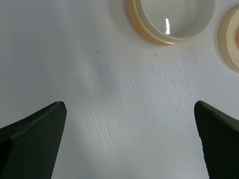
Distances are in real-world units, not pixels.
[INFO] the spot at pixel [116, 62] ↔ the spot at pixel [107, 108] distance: 6.7 centimeters.
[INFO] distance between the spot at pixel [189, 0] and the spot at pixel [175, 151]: 23.1 centimeters.
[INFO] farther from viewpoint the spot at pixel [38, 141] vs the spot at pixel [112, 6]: The spot at pixel [112, 6].
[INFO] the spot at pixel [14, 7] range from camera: 28.3 centimeters.
